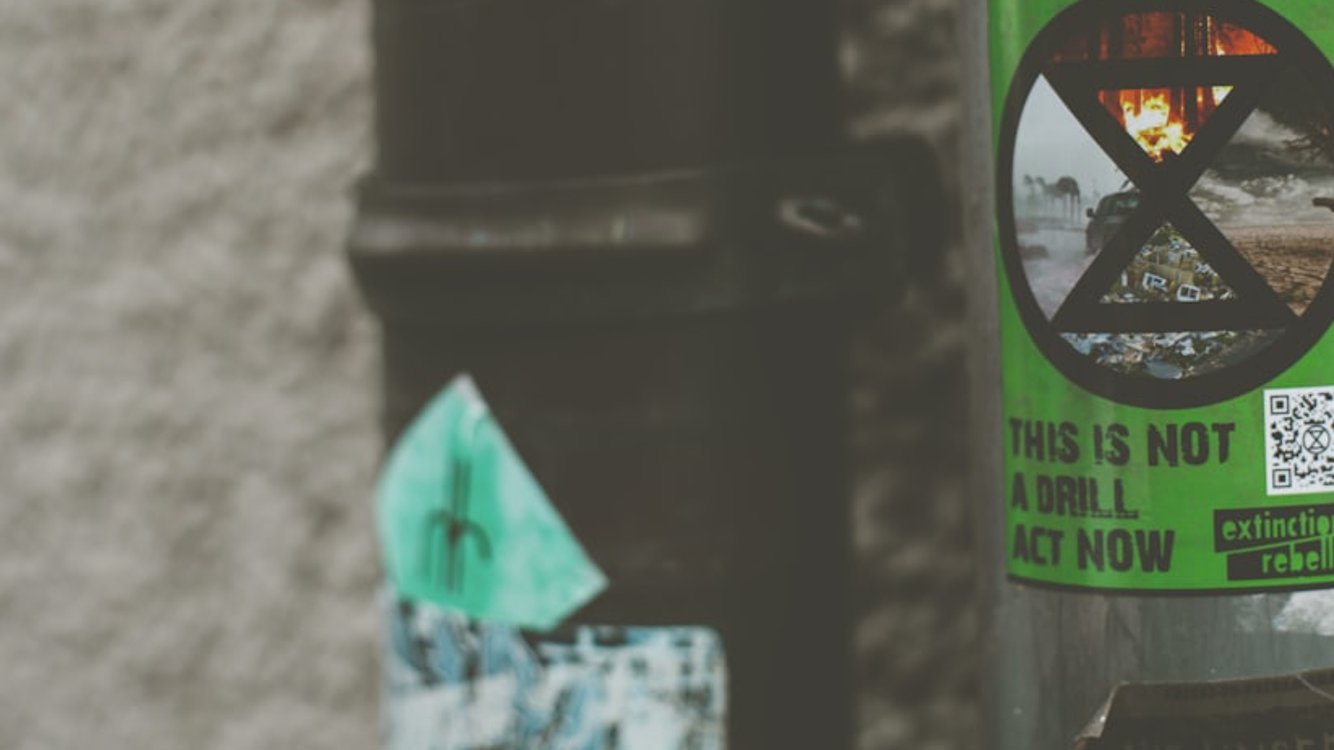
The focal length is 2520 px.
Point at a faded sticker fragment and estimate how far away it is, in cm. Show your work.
Location: (477, 521)
Opposite edges: (409, 427), (552, 625)
Span in the image = sqrt((552 - 409)**2 + (625 - 427)**2) = 244 px
Actual span ~ 4.7 cm
Depth = focal length * actual span / span in the image = 2520 * 4.7 / 244 = 48.5 cm
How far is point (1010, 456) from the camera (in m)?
0.44
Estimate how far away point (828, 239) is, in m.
0.49
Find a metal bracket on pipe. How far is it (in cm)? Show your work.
Location: (651, 241)
Opposite edges: (354, 265), (938, 216)
Span in the image = sqrt((938 - 354)**2 + (265 - 216)**2) = 586 px
Actual span ~ 11.2 cm
Depth = focal length * actual span / span in the image = 2520 * 11.2 / 586 = 48.2 cm
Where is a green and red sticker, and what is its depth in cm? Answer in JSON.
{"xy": [1188, 278], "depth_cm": 41.6}
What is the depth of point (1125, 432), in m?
0.42
